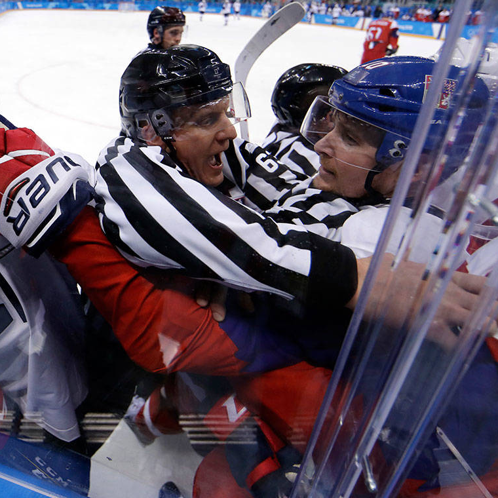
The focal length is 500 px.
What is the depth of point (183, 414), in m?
0.925
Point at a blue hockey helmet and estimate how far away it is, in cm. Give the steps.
Position in the image: (398, 107)
Opposite edges: (316, 99), (485, 113)
Apparent span = sqrt((485 - 316)**2 + (113 - 99)**2) = 170 px
Physical span ~ 31.5 cm
Depth = focal length * physical span / apparent span = 500 * 31.5 / 170 = 92.6 cm
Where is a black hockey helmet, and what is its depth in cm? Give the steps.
Position in the image: (170, 86)
Opposite edges: (120, 108), (224, 63)
Apparent span = sqrt((224 - 120)**2 + (108 - 63)**2) = 113 px
Physical span ~ 24.0 cm
Depth = focal length * physical span / apparent span = 500 * 24.0 / 113 = 106.2 cm
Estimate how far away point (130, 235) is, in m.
0.738
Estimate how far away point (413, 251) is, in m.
0.510
